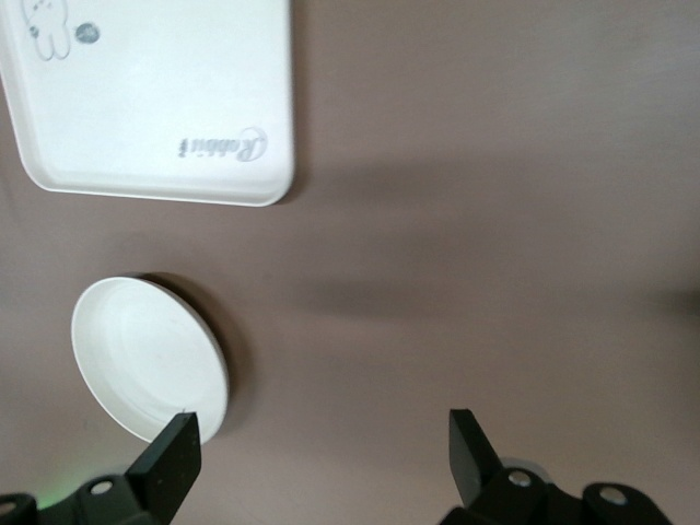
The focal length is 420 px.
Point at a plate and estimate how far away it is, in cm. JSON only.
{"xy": [149, 358], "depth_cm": 46.1}
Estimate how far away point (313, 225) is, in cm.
35.0
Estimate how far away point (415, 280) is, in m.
0.335
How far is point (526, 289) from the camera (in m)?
0.307
